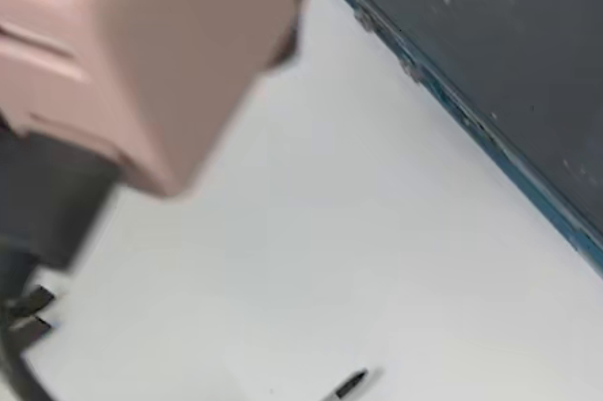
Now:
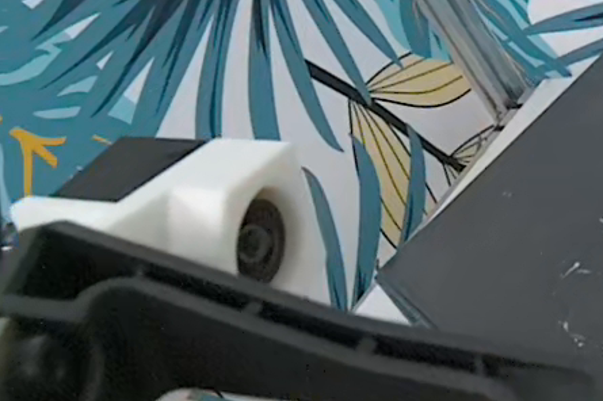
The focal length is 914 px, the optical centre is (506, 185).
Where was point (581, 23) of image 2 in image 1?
out of view
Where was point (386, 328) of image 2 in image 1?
out of view
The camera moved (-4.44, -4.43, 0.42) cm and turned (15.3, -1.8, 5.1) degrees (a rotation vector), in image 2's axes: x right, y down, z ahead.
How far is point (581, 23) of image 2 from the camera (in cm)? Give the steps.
In image 1: out of view, so can't triangulate
Depth by eye ≈ 76.9 cm
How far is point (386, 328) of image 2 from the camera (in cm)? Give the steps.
In image 1: out of view, so can't triangulate
Depth by eye ≈ 11.5 cm
